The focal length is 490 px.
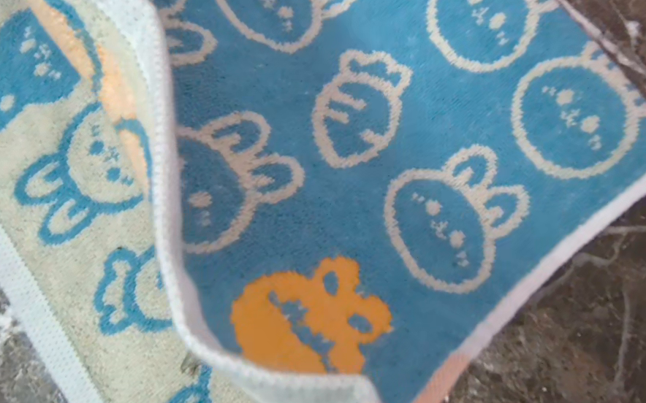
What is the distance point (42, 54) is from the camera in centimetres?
24.0

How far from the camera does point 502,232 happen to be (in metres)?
0.199

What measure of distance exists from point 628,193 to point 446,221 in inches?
3.21

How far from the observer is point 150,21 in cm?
12.6

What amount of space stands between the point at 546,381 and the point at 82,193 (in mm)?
213

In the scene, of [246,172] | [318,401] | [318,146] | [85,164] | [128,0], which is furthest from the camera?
[85,164]

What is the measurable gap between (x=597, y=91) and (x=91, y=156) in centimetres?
22.7

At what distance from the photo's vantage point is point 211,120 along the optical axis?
0.177 m

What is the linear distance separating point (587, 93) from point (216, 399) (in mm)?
198

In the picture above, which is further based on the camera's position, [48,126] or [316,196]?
[48,126]

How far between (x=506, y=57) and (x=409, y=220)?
8.2 cm

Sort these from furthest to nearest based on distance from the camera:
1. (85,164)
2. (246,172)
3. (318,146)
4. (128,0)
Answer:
(85,164), (318,146), (246,172), (128,0)

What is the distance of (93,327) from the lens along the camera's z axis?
221 millimetres

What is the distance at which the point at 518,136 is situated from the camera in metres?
0.204

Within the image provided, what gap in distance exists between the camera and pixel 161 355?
0.711ft

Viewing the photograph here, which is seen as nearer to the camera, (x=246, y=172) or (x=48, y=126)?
(x=246, y=172)

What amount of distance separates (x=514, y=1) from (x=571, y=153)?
0.070 metres

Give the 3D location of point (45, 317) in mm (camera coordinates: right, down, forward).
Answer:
(-115, 44, 223)

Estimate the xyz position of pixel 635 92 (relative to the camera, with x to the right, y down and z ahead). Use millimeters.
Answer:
(140, -46, 205)

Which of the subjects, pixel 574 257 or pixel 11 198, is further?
pixel 11 198

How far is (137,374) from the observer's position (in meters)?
0.217

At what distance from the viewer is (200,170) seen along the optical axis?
0.165 meters

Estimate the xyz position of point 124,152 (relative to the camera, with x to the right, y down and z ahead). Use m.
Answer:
(-0.087, -0.021, 0.228)
